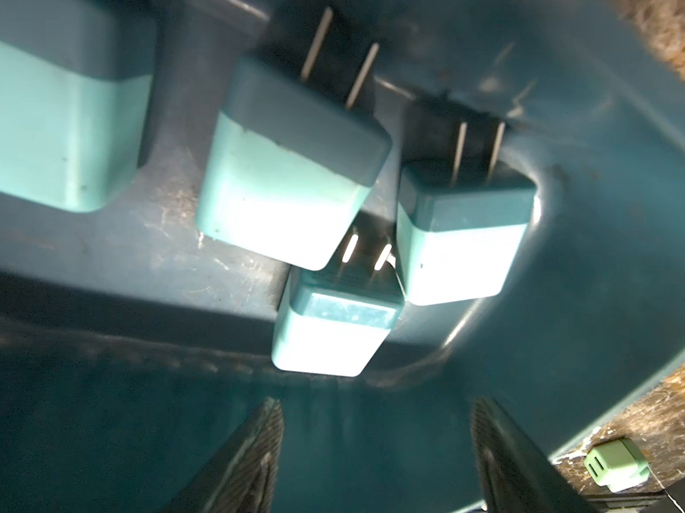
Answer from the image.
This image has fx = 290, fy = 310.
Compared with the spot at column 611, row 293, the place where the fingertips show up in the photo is lower.
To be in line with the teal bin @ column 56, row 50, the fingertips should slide 58 mm to the left.
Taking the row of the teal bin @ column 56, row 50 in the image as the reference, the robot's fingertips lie below it.
